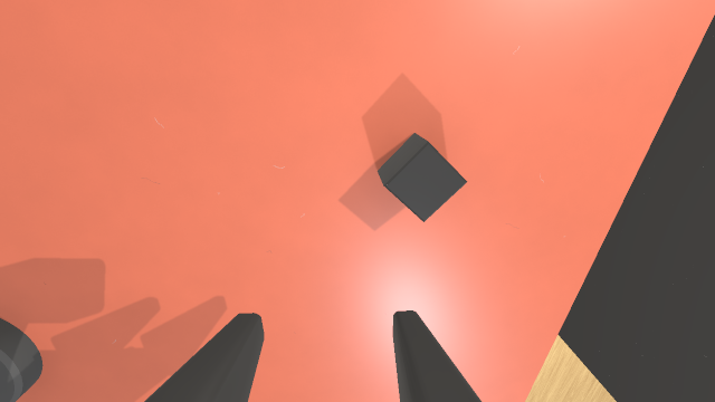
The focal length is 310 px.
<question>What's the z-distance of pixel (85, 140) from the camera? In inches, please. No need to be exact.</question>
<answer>8 inches.</answer>
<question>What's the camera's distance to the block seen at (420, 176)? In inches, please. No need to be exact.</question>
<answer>Looks like 7 inches.</answer>
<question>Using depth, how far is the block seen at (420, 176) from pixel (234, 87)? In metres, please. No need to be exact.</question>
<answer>Estimated: 0.12 metres.</answer>
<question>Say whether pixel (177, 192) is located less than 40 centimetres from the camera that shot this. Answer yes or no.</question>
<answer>yes</answer>
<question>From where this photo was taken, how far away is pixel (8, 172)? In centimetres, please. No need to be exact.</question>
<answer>Estimated at 20 centimetres.</answer>
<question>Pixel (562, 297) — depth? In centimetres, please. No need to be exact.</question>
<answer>The camera is 26 centimetres from pixel (562, 297).</answer>
